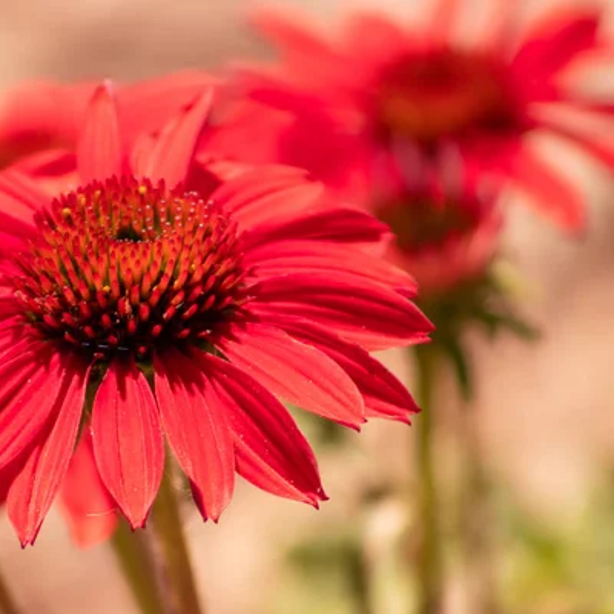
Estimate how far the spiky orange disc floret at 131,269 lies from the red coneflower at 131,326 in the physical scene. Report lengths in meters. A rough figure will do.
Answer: ~0.01 m.
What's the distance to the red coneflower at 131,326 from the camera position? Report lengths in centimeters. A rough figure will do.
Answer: ~24 cm.
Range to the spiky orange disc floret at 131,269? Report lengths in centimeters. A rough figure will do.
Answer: ~25 cm.
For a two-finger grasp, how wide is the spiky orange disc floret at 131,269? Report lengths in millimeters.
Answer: ~33 mm.
